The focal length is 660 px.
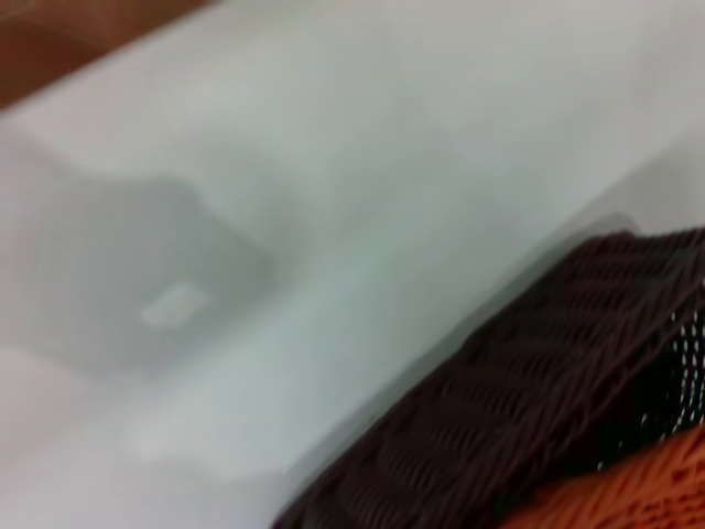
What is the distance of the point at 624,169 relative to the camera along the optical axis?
35.4cm

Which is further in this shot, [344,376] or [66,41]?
[344,376]

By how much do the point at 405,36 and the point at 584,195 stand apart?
0.451 ft

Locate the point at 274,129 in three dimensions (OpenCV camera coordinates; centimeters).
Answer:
(-3.1, -4.9, 24.0)

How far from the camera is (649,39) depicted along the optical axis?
0.339m

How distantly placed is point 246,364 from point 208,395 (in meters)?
0.018

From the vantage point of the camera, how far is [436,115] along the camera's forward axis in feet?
0.912

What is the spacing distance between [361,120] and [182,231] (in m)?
0.081

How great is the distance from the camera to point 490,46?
0.284m

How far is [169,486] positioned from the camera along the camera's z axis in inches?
9.99

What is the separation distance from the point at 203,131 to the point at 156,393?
0.095 m

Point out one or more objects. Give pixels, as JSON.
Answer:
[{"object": "orange basket", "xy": [628, 496]}]

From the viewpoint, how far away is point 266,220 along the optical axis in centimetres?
24.7

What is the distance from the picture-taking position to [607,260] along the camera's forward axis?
30.9 cm

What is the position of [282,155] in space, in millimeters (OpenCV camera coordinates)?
(-28, -40, 245)

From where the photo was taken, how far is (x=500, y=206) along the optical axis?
1.024ft

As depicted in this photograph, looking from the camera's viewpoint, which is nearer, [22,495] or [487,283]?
[22,495]
